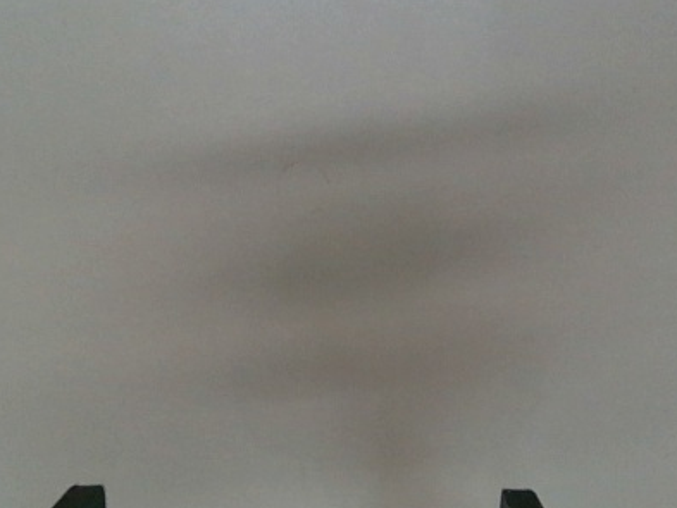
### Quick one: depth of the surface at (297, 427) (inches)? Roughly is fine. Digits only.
24

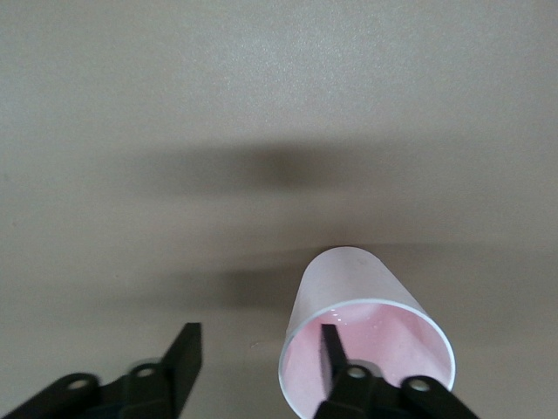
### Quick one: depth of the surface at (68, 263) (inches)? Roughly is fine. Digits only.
9

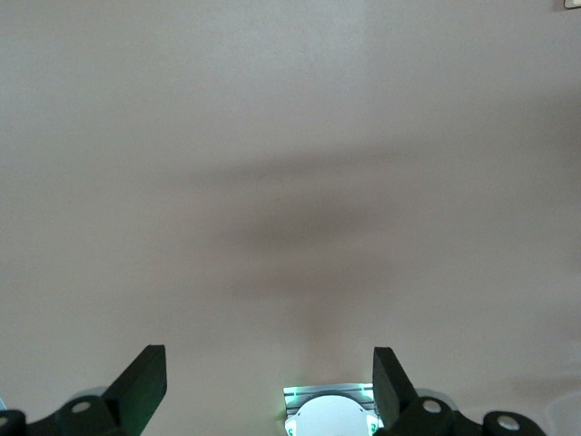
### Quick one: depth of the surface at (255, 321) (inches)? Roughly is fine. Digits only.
25

